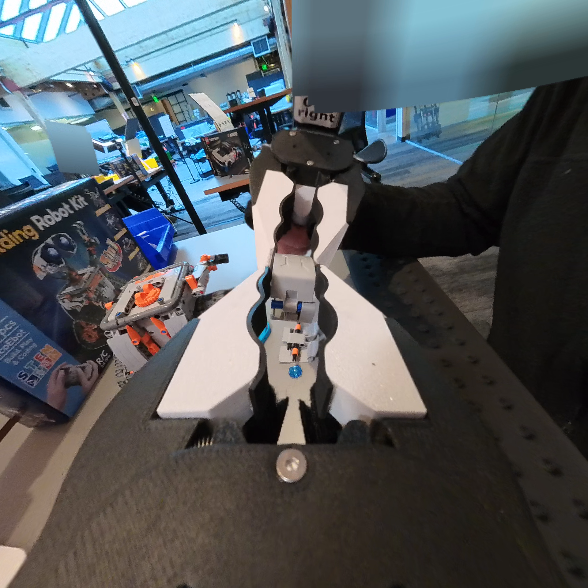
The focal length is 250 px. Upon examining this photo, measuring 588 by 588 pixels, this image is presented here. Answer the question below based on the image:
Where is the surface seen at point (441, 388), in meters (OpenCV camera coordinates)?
(0.041, 0.026, 0.068)

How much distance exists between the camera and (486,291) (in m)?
1.269

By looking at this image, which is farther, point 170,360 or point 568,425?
point 568,425

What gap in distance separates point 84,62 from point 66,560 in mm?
7579

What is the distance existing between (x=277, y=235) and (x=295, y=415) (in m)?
0.184

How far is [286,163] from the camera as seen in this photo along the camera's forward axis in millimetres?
206

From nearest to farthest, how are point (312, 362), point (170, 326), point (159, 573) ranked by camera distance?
1. point (159, 573)
2. point (170, 326)
3. point (312, 362)

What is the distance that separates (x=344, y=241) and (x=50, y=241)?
40.1 cm

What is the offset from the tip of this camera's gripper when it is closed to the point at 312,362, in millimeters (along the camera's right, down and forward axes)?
(22, 97, 144)

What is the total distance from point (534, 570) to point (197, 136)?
20.465 feet

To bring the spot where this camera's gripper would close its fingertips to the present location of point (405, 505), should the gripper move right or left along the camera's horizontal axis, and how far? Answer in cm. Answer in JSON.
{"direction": "right", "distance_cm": 2.0}

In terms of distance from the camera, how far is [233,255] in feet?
1.861

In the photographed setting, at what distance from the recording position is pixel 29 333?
29.0 centimetres

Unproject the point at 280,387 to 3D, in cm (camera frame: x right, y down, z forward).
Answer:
(-1.5, 10.6, 28.1)

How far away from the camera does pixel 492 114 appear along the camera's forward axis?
3.094m

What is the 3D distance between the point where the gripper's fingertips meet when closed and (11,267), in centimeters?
35.2

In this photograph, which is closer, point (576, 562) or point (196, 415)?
point (196, 415)

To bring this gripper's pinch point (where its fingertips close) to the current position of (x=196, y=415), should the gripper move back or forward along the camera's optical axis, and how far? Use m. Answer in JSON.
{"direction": "back", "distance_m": 0.089}

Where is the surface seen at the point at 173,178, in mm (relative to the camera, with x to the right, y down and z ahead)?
(-695, -663, 1419)

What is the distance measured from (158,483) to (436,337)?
27.3 cm

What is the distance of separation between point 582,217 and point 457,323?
0.418 ft

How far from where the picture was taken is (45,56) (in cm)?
464.9

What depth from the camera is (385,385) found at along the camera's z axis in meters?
0.069

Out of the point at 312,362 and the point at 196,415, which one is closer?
the point at 196,415

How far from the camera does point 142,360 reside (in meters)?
0.278

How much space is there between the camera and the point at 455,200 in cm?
31.6

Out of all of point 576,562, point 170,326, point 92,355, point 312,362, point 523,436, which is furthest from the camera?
point 92,355
